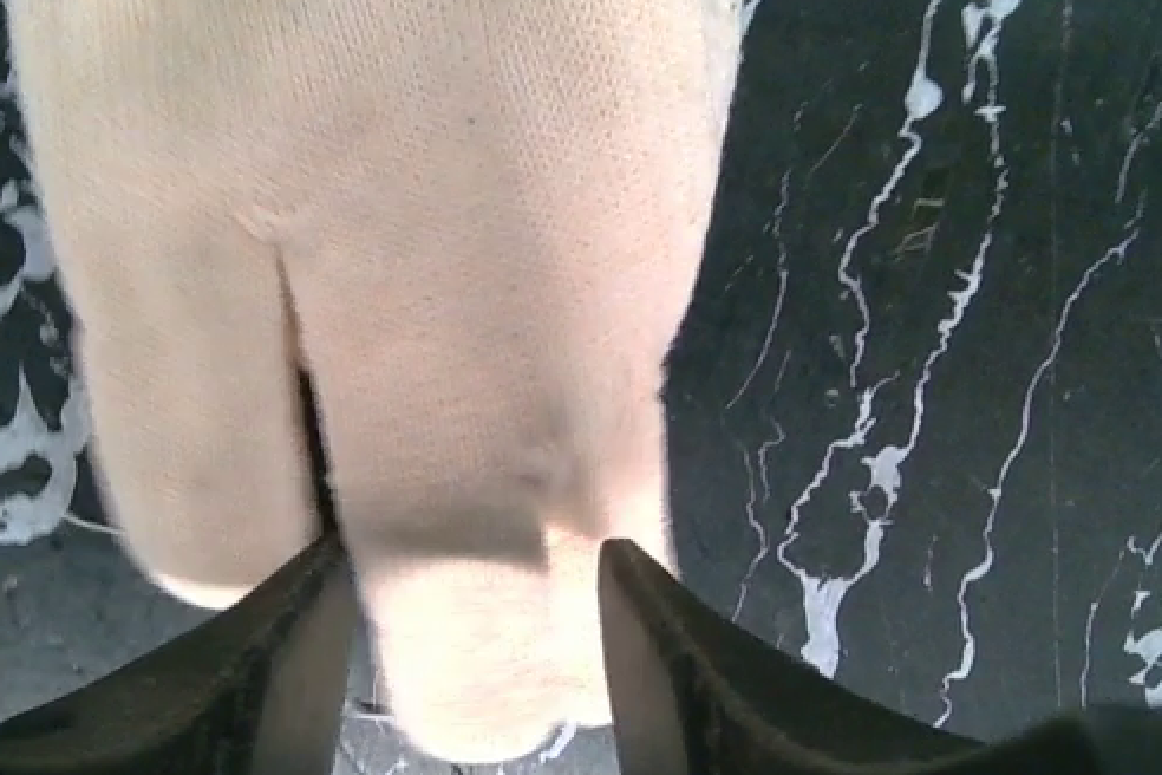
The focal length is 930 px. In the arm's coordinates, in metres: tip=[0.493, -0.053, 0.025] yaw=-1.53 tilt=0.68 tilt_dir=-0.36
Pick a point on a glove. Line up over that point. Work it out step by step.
Glove: pixel (374, 131)
Spot straight below the gripper: (475, 556)
Gap right in the picture ≈ -0.018 m
Gap up in the picture ≈ 0.064 m
Picture right, in the arm's axes = (cos(yaw), sin(yaw)) = (cos(-1.53), sin(-1.53)) = (0.041, -0.999)
Picture up, in the arm's axes = (-sin(yaw), cos(yaw)) = (0.999, 0.041)
Move = gap right × picture right + gap up × picture up = -0.018 × (0.041, -0.999) + 0.064 × (0.999, 0.041) = (0.063, 0.021) m
Target = tip + move = (0.493, -0.053) + (0.063, 0.021) = (0.556, -0.032) m
Distance to move = √(0.063² + 0.021²) = 0.066 m
Lined up already (within 0.02 m)? 0.066 ≥ 0.02, so no
